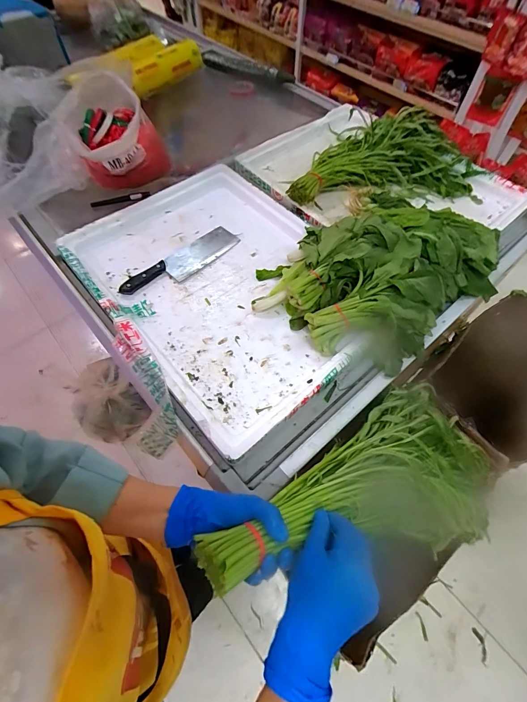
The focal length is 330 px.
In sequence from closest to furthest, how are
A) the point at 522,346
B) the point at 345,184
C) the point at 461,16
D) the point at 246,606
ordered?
1. the point at 345,184
2. the point at 522,346
3. the point at 246,606
4. the point at 461,16

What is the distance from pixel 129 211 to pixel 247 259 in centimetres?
28.4

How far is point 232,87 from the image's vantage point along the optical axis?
42.46 inches

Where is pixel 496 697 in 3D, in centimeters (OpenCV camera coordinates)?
(70.1, 104.1, 100.2)

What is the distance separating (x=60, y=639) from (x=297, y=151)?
3.500 ft

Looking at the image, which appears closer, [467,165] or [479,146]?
[467,165]

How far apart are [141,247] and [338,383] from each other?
501mm

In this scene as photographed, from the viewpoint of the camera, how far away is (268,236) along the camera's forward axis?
0.75 m

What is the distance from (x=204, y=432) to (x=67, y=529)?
0.24 meters

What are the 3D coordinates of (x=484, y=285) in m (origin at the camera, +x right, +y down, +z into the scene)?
(0.428, -0.126, 0.647)

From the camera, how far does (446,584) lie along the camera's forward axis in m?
1.17

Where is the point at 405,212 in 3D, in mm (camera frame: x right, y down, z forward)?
(285, -279, 670)

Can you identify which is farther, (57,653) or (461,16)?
(461,16)

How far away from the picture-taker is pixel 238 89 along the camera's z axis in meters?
1.09

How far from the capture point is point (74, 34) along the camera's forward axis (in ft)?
4.55

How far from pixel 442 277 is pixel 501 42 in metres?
1.54

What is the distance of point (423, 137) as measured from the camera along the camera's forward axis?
0.84 meters

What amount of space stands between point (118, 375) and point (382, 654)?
4.611ft

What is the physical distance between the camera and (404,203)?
707 millimetres

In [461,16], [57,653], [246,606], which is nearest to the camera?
[57,653]

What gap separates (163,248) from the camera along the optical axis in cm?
72.2

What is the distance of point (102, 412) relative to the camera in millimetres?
1300

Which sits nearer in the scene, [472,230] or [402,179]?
[472,230]
